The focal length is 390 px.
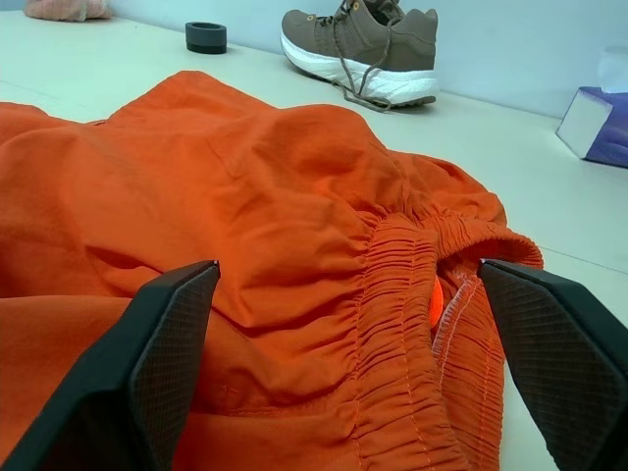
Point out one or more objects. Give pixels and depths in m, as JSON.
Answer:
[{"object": "gathered waistband", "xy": [402, 295], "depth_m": 0.135}]

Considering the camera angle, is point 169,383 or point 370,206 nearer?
point 169,383

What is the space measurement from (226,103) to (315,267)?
0.745 feet

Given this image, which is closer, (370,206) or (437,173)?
(370,206)

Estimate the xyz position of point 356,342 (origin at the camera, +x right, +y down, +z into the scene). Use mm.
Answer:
(15, 34, 126)

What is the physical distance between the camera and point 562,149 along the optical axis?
1.530 feet

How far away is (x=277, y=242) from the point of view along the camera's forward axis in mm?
145

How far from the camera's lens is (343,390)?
11.5 cm

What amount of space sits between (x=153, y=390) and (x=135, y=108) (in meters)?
0.294

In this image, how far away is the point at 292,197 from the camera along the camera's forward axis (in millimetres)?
159

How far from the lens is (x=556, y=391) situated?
71 millimetres

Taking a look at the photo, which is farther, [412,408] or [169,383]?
[412,408]

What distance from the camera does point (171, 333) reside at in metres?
0.071

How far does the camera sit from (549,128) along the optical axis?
53.3 cm

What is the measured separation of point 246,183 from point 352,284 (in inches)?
2.43

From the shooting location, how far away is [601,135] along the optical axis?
422 millimetres

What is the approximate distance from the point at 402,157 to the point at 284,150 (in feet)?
0.312

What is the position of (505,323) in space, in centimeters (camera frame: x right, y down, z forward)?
(4.6, 2.0, 9.1)
